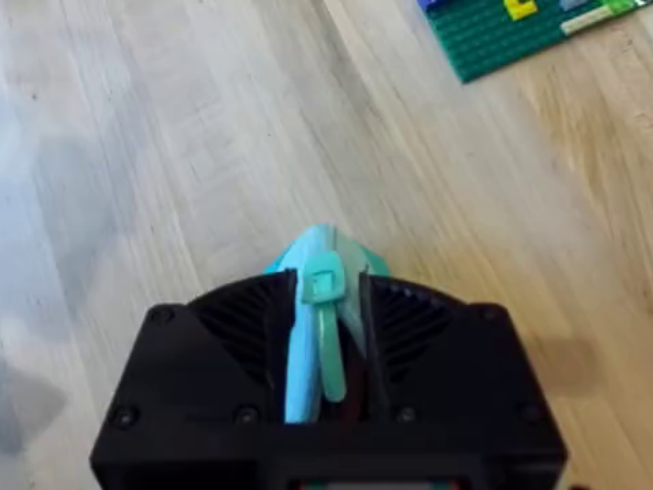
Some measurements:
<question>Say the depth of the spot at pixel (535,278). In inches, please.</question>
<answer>11.5</answer>
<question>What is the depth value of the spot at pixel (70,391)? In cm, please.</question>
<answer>29.8</answer>
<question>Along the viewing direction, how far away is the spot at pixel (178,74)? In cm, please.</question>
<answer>33.9</answer>
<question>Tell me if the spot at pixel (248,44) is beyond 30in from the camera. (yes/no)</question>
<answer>no</answer>
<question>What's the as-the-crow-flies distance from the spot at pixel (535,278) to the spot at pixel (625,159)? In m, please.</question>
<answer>0.094</answer>
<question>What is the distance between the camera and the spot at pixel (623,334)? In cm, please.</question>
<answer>28.3</answer>
